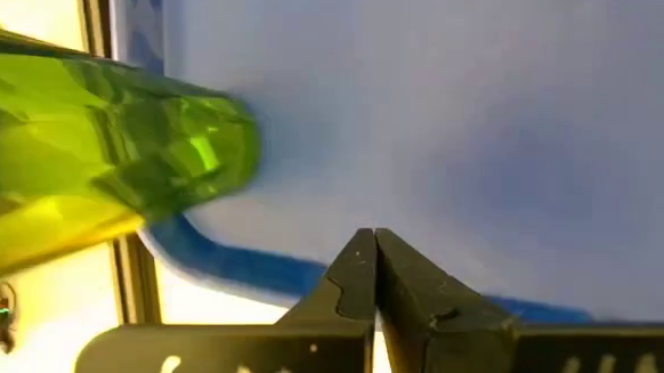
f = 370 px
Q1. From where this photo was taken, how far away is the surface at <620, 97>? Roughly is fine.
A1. 0.14 metres

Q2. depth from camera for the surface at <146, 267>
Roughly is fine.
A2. 0.26 metres

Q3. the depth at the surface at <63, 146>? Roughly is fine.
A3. 0.12 metres

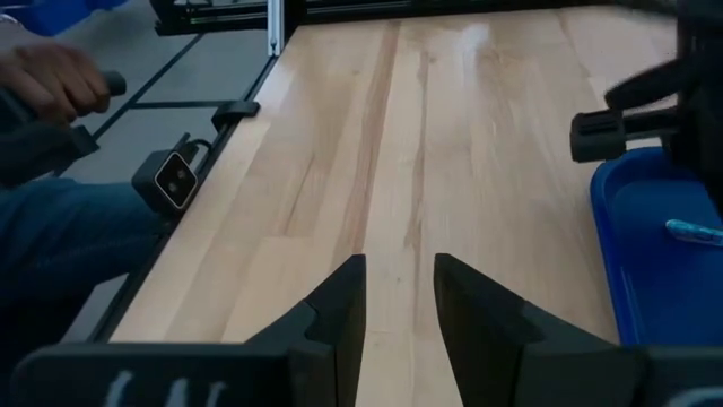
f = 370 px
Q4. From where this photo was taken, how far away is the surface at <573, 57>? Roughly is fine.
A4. 0.45 metres

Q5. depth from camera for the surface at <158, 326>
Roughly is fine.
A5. 0.27 metres

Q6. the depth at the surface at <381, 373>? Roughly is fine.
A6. 0.23 metres

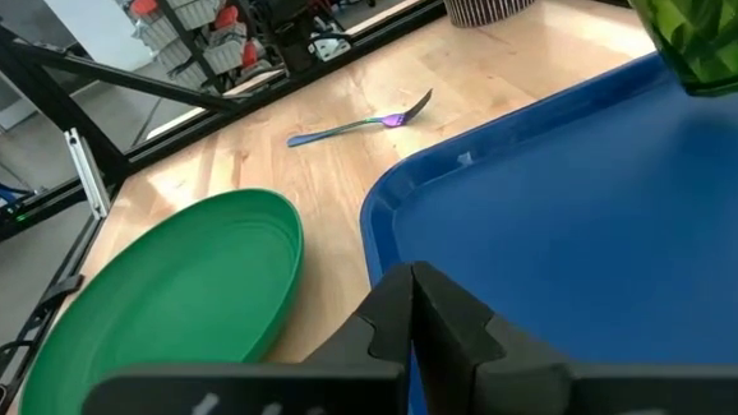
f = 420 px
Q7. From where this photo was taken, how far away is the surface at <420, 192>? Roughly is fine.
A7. 0.35 metres

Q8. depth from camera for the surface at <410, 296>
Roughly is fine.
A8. 0.08 metres

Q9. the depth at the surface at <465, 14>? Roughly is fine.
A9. 0.55 metres

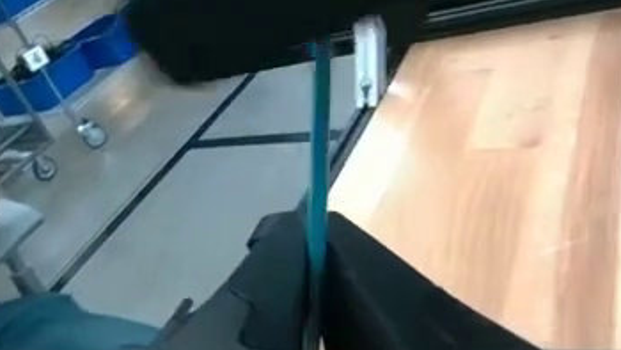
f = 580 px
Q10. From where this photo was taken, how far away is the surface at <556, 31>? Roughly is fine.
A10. 0.47 metres

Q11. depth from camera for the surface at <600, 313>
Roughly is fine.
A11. 0.27 metres

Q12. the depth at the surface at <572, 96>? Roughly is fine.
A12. 0.39 metres

